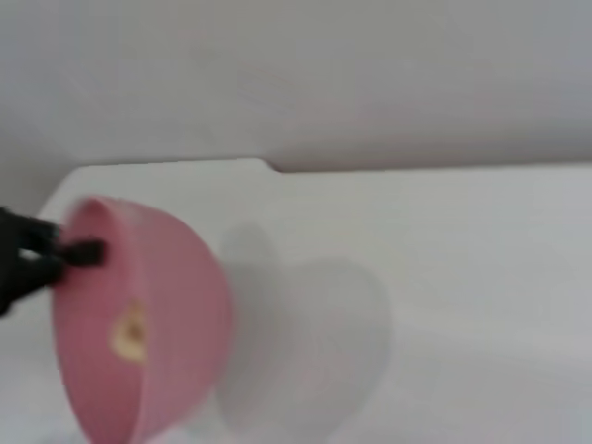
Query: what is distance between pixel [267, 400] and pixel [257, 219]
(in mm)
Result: 192 mm
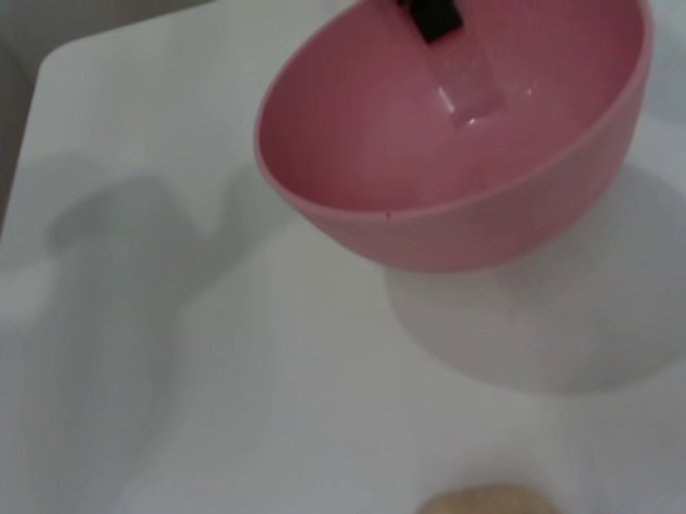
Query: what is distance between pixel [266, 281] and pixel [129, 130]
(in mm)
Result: 175 mm
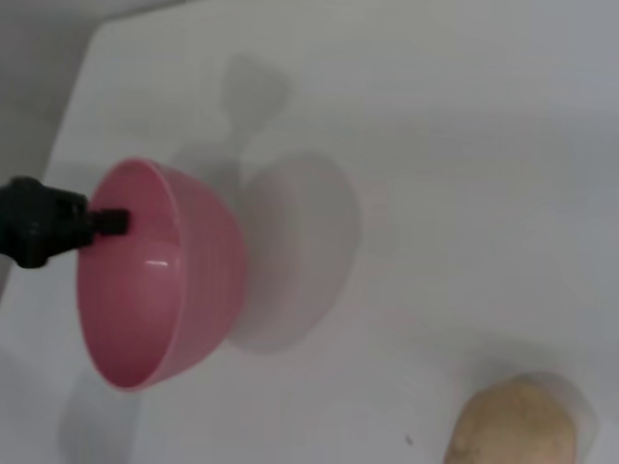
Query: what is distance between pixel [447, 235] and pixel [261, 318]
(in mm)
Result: 148 mm
